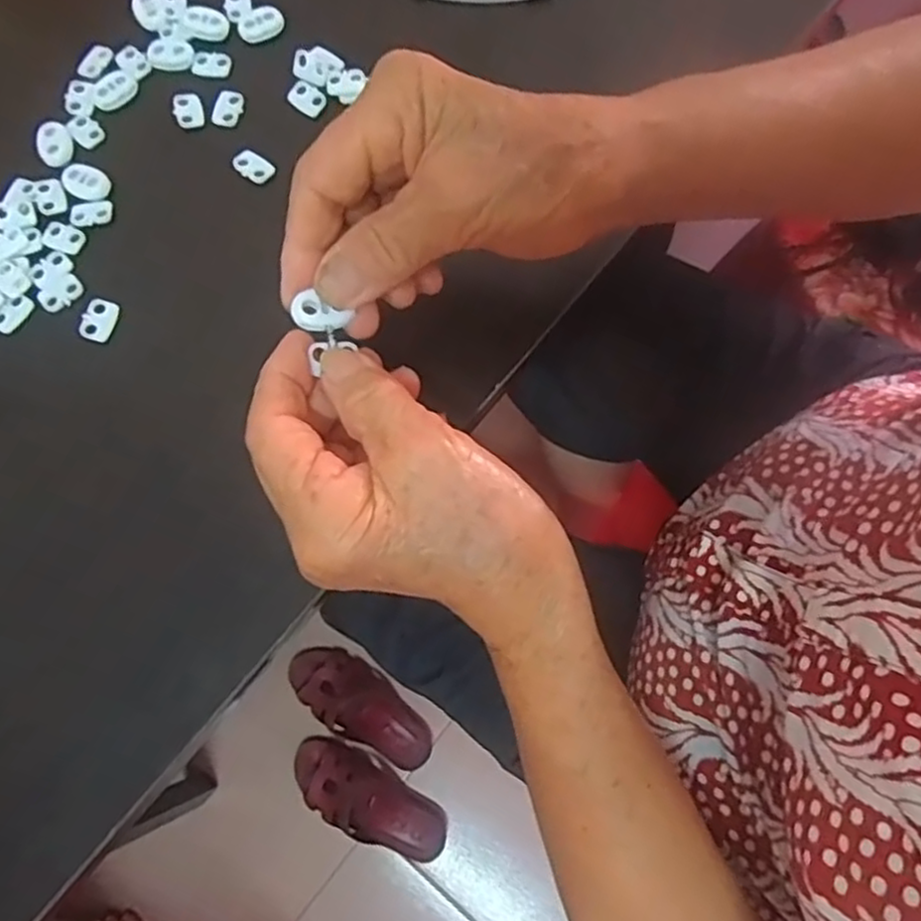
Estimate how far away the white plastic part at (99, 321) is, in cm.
30.6
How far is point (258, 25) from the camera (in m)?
0.34
